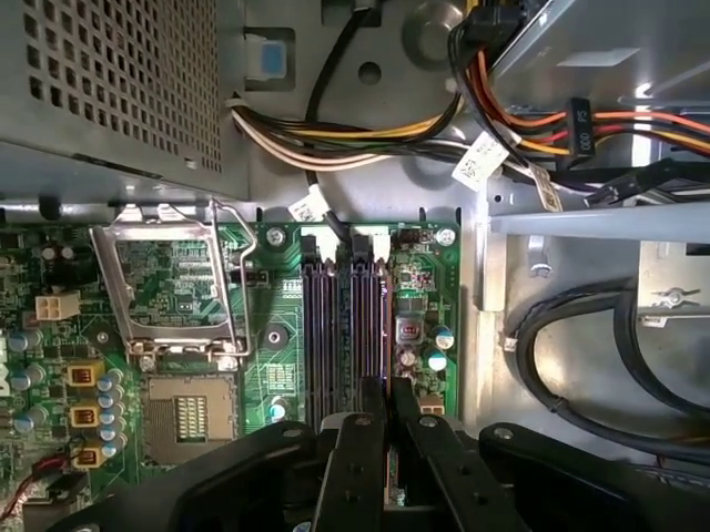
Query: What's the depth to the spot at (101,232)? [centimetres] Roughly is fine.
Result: 16
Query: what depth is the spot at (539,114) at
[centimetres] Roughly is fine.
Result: 18
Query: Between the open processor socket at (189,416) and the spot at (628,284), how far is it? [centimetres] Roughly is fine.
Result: 20
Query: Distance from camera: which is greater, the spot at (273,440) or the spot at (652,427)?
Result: spot at (652,427)
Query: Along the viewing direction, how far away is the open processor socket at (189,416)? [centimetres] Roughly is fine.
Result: 19
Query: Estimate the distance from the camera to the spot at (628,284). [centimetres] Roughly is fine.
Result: 19
